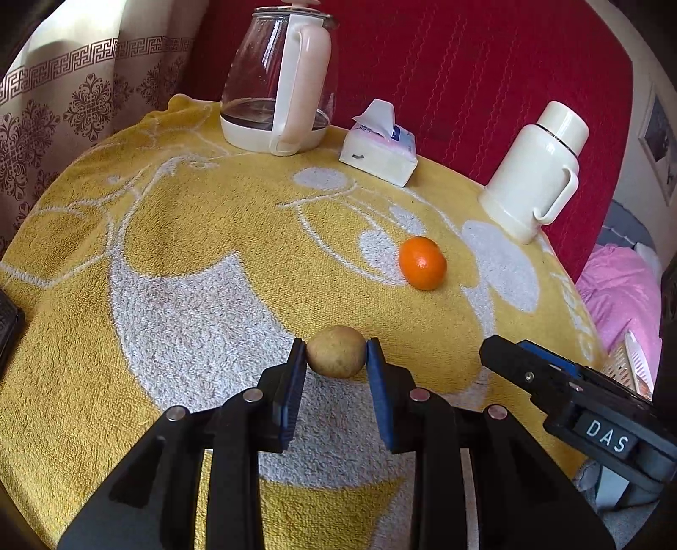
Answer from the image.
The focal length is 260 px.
Prompt: Is the spot at pixel (423, 316) at a shallower depth than the spot at pixel (350, 392)? (yes/no)
Response: no

Prompt: The spot at pixel (405, 244) — depth in mm?
Response: about 194 millimeters

Prompt: Compute the depth of the spot at pixel (266, 483) in camera coordinates. Report lengths in mm.
Response: about 87 millimeters

